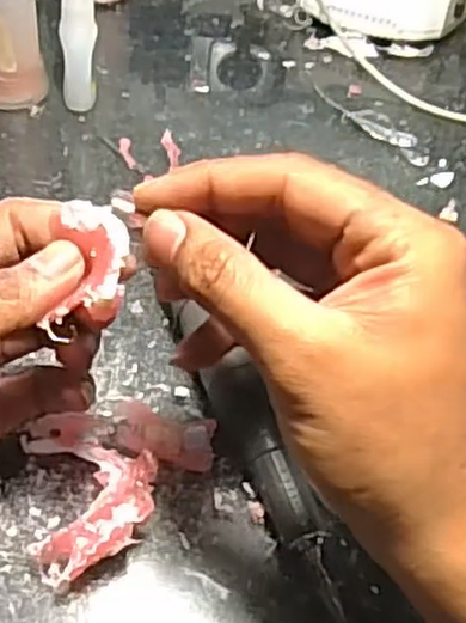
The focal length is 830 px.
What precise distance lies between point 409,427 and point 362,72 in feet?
1.19

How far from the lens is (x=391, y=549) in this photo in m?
0.23

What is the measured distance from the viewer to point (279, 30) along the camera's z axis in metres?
0.56

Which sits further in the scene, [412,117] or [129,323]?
[412,117]

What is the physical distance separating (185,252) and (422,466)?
0.296ft

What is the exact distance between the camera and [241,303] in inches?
9.23

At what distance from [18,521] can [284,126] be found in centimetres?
28.4

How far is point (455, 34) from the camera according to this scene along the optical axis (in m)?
0.58

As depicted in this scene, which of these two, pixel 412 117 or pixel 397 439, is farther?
pixel 412 117

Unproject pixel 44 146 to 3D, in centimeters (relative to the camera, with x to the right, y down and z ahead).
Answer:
(-10.3, -9.0, 45.3)

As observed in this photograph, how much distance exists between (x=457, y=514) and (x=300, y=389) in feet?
0.17

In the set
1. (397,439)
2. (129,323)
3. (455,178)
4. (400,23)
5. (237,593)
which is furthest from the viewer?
(400,23)

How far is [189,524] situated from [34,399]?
0.07 m

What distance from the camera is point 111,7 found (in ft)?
1.82

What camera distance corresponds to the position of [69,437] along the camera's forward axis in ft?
1.05

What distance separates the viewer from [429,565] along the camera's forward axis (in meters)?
0.23

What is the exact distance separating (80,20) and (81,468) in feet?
0.83

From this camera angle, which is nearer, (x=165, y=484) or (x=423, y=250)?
(x=423, y=250)

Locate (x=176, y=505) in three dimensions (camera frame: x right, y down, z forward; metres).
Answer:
(-0.022, 0.074, 0.313)

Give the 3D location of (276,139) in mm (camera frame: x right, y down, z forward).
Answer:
(24, -97, 478)

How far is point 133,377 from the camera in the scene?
1.155 ft

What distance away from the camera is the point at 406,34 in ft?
1.77

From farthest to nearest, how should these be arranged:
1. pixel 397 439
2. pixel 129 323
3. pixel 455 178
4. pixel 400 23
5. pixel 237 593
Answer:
pixel 400 23
pixel 455 178
pixel 129 323
pixel 237 593
pixel 397 439
